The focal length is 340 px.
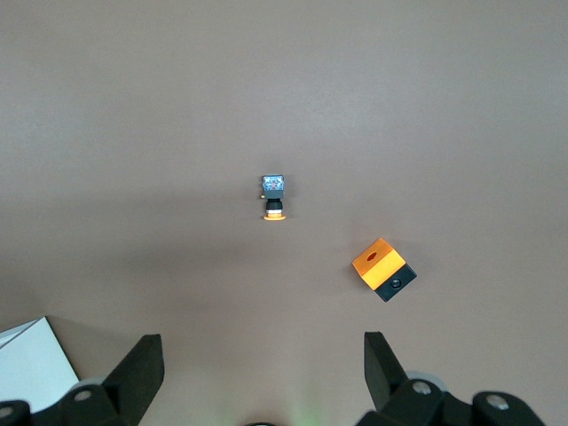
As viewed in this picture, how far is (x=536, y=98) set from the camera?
0.584 metres

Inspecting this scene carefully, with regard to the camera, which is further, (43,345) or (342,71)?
(43,345)

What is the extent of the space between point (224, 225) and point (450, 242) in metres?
0.417

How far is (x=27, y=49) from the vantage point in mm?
552

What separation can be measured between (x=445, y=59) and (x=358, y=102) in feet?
0.529

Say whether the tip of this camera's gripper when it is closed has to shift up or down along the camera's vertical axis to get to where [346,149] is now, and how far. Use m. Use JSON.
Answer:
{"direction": "up", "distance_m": 0.172}

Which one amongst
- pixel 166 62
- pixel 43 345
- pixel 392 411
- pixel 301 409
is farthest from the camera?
pixel 301 409

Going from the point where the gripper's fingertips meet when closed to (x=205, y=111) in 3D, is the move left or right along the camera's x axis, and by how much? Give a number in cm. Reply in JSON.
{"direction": "left", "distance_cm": 12.5}

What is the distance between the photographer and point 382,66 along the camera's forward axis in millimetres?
568

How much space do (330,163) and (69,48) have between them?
0.469 metres

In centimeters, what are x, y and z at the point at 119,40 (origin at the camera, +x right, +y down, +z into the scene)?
(-27.1, -28.3, 55.2)

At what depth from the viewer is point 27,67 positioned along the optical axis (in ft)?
1.829

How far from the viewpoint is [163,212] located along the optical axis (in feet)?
2.005

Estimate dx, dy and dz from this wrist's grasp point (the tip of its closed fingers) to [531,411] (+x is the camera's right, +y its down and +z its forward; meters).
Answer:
(0.076, -0.007, -0.073)

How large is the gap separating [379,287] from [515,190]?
0.311 m

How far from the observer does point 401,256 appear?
636 millimetres

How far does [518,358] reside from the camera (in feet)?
2.248

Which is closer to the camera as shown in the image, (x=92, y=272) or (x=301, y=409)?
(x=92, y=272)

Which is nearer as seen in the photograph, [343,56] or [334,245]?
[343,56]

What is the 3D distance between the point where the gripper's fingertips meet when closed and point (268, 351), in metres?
0.548

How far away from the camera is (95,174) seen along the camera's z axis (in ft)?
1.950

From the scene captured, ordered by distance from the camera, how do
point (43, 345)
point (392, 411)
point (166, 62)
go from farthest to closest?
point (43, 345) > point (166, 62) > point (392, 411)

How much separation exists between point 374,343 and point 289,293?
516 mm

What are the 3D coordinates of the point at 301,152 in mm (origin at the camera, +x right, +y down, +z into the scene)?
(26, -108, 595)

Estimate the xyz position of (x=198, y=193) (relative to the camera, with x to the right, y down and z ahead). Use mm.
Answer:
(-155, -36, 606)

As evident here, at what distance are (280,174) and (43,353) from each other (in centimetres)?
52.7

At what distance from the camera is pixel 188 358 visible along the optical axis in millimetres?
669
